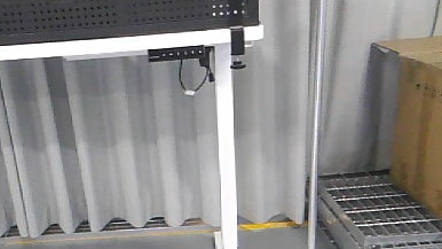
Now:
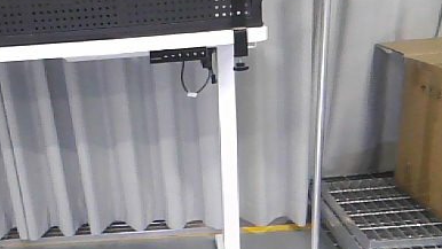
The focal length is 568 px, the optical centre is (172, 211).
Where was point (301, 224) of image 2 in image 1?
[299, 221]
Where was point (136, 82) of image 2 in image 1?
[135, 80]
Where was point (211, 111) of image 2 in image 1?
[209, 110]
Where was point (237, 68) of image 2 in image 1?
[234, 66]
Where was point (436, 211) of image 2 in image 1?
[431, 208]
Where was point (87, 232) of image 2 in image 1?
[87, 229]
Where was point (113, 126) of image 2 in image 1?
[113, 125]
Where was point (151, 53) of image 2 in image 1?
[150, 51]
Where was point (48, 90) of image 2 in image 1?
[48, 89]
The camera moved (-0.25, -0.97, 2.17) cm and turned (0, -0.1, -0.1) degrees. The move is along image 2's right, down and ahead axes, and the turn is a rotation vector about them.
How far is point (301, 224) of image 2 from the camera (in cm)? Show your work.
Match in image 1: (299, 221)
Lens distortion: small
Without the rotation = (299, 221) rotated by (0, 0.1, 0.1) degrees = (300, 221)
Disparity in y = 221 − 224 = -3 px, too small to triangulate
Depth ≈ 215.6 cm
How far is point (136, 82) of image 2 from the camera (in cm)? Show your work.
Match in image 1: (135, 80)
Lens distortion: small
Without the rotation = (135, 80) rotated by (0, 0.1, 0.1) degrees = (136, 80)
Disparity in y = 80 − 82 = -2 px, too small to triangulate
Depth ≈ 197.9 cm
